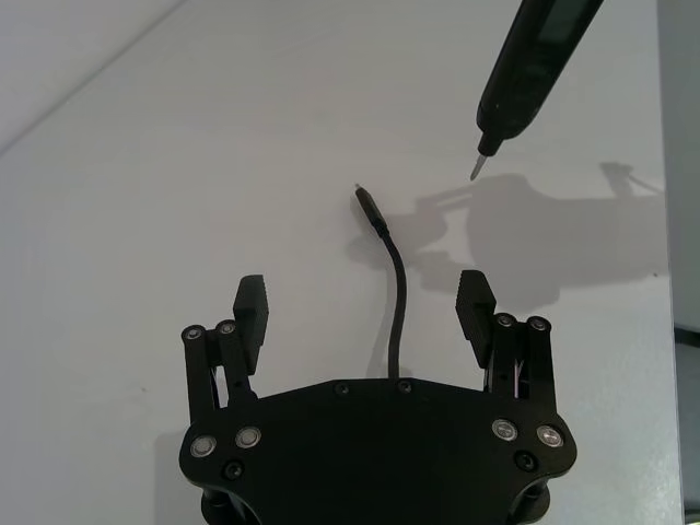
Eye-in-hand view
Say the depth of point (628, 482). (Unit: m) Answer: 0.171 metres.
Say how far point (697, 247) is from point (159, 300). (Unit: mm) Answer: 832 millimetres.
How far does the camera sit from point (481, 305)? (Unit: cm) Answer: 15.4 centimetres.
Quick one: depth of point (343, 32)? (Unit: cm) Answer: 41.1 centimetres.
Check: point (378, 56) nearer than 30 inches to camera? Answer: Yes.
